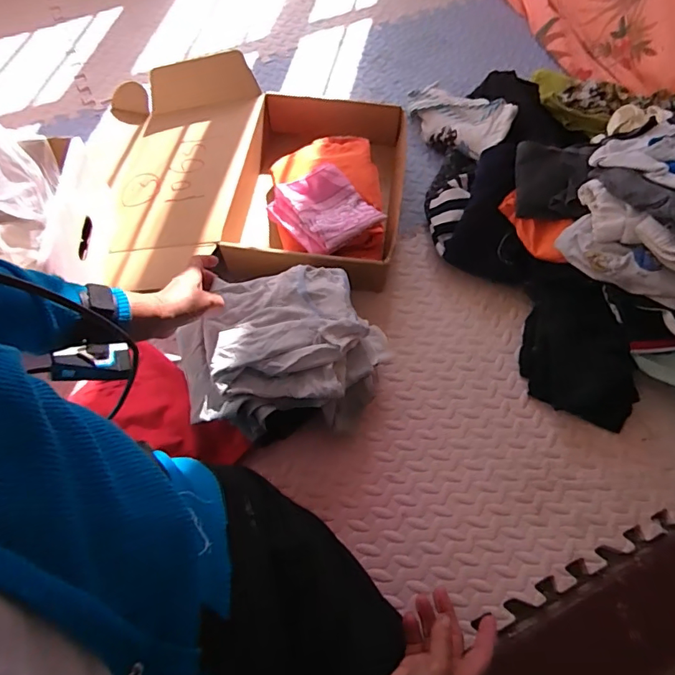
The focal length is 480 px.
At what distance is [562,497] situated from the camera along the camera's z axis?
0.64 m

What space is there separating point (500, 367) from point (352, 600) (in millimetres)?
415

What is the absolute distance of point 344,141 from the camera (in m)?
0.86

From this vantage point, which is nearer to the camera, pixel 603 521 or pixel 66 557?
pixel 66 557

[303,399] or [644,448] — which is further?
[644,448]

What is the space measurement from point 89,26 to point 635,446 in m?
1.44

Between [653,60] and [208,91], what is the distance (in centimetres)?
90.7

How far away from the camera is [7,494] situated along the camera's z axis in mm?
220

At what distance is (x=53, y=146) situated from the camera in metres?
0.74

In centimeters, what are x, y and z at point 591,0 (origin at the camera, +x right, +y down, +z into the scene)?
(56.9, -75.3, 106.3)

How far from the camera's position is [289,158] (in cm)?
85.9

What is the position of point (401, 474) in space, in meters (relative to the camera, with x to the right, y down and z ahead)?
(0.088, 0.189, 0.658)

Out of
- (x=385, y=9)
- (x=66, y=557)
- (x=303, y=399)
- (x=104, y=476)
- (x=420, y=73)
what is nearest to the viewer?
(x=66, y=557)

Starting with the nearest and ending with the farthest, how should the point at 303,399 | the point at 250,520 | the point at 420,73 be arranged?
the point at 250,520
the point at 303,399
the point at 420,73

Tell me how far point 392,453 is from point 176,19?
113.5 cm

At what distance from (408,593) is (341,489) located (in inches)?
5.91

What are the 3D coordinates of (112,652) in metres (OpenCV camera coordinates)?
(-0.128, 0.179, 0.270)

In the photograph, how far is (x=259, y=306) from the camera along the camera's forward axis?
0.64 meters

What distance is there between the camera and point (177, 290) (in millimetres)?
551

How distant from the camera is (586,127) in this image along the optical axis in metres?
0.90

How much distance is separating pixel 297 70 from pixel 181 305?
0.76 metres

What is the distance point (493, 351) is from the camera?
746 mm

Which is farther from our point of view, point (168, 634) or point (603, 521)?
point (603, 521)
